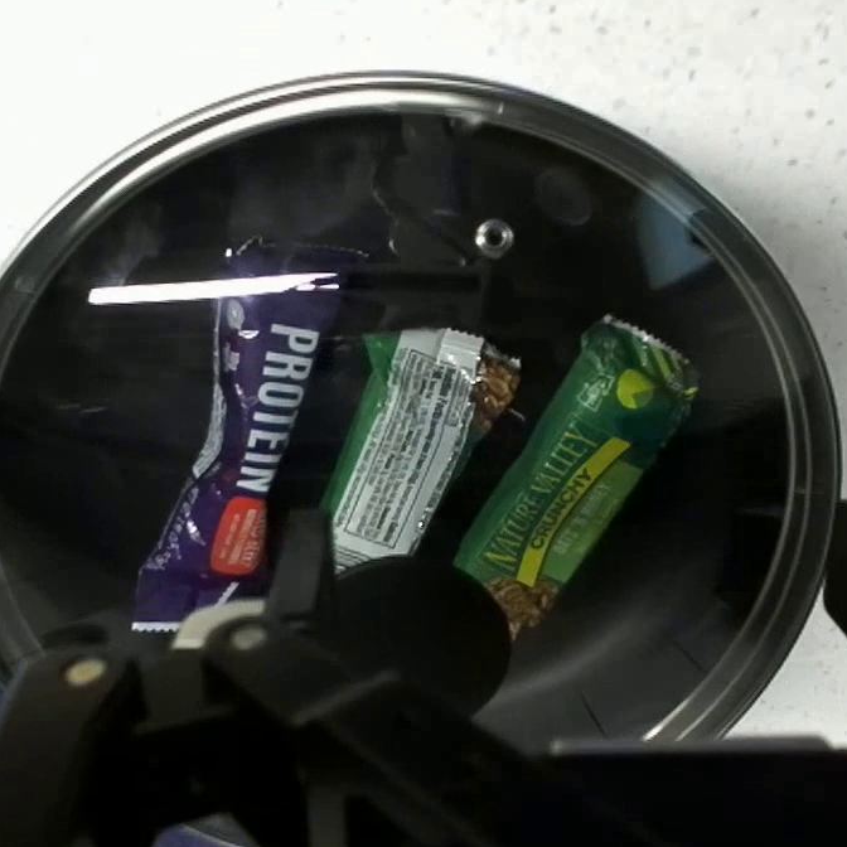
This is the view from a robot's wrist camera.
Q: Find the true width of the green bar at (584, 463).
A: 4.0 cm
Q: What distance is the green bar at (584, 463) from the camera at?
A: 32.0 cm
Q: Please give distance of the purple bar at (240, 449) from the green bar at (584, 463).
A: 11.8 cm
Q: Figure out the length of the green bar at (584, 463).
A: 10.4 cm
